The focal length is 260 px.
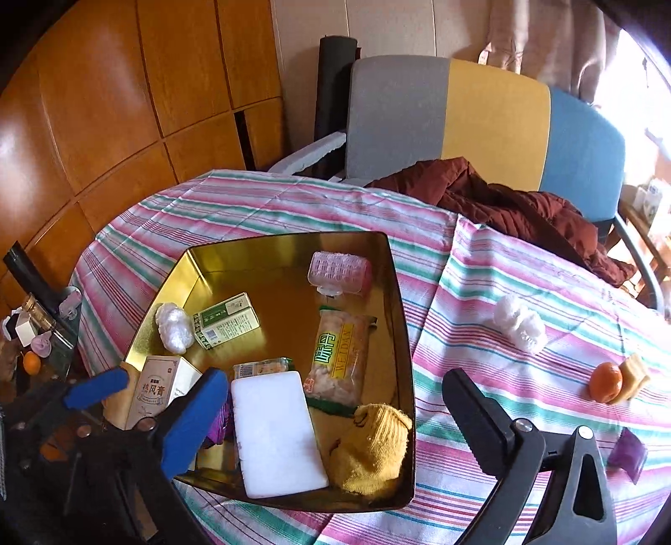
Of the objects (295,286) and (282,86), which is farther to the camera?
(282,86)

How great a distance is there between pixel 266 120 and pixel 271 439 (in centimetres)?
136.0

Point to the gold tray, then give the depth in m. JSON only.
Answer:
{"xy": [402, 335], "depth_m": 0.210}

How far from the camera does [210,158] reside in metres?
0.895

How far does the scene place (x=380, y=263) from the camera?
300mm

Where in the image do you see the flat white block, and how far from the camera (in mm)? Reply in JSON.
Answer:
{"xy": [276, 436], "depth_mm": 153}

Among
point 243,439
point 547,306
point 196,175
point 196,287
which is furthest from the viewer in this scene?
point 196,175

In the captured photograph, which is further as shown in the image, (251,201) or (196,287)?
(251,201)

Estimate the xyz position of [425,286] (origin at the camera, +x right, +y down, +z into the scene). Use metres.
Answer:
(0.110, -0.008, 0.298)

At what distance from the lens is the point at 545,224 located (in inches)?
14.94

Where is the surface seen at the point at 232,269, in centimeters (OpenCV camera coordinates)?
(-14.5, -3.4, 34.8)

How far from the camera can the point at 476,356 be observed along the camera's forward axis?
228mm

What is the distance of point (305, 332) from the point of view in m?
0.271

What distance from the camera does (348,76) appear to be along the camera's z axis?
799mm

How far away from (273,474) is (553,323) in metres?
0.352

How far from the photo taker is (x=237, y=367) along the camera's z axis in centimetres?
22.0

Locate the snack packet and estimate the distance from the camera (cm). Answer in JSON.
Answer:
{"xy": [339, 360], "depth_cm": 21.7}

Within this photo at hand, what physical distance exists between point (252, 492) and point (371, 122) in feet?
3.456

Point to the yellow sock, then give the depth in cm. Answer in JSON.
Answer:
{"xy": [373, 448], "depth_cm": 13.2}

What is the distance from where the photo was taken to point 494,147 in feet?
2.100

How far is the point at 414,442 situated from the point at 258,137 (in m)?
1.325
